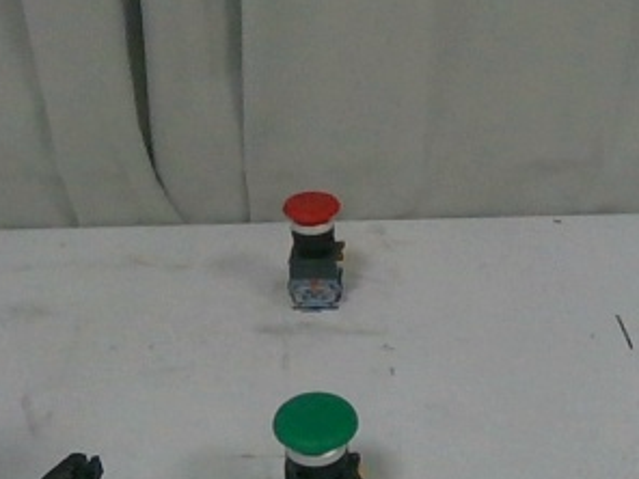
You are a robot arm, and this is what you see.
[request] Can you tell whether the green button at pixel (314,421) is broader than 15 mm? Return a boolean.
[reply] true
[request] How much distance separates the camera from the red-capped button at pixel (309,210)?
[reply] approximately 56.6 cm
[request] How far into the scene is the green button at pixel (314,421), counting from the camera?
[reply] approximately 37.8 cm
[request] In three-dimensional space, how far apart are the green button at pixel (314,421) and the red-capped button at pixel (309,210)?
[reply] approximately 21.5 cm
